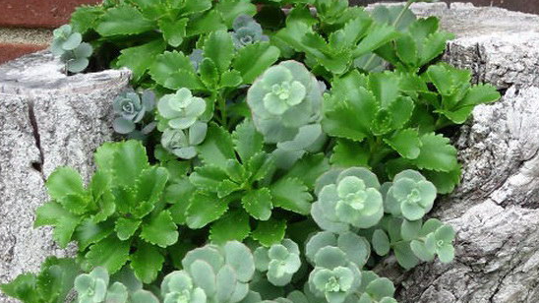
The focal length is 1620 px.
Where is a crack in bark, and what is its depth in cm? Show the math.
Location: (35, 136)
Opposite edges: (29, 96), (42, 178)
Span in pixels = sqrt((42 - 29)**2 + (178 - 96)**2) = 83 px
Real span ~ 4.5 cm
Depth = focal length * real span / span in pixels = 1620 * 4.5 / 83 = 87.8 cm
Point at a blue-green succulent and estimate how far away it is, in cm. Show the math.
Location: (347, 201)
Opposite edges: (311, 213), (380, 189)
Span in pixels = sqrt((380 - 311)**2 + (213 - 189)**2) = 73 px
Real span ~ 3.6 cm
Depth = focal length * real span / span in pixels = 1620 * 3.6 / 73 = 79.9 cm
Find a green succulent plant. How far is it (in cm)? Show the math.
Location: (284, 100)
Opposite edges: (263, 134), (306, 68)
Span in pixels = sqrt((306 - 263)**2 + (134 - 68)**2) = 79 px
Real span ~ 3.9 cm
Depth = focal length * real span / span in pixels = 1620 * 3.9 / 79 = 80.0 cm
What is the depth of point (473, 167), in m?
0.845
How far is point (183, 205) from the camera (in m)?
0.839
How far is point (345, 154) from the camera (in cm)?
83.4
